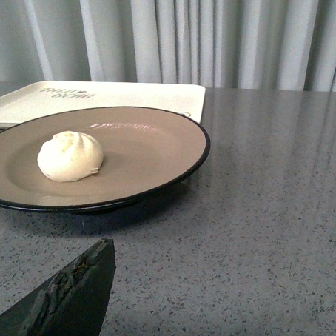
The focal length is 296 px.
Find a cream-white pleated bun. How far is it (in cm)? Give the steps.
Position in the image: (70, 156)
Edge pixels: (38, 156), (103, 156)
Size in pixels = 103 - 38 = 65 px
Real size ~ 5.7 cm
Depth = focal length * real size / size in pixels = 296 * 5.7 / 65 = 26.0 cm
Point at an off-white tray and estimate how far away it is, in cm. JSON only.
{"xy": [55, 99], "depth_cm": 59.7}
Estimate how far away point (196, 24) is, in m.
0.63
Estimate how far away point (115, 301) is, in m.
0.19
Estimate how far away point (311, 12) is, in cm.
61.1
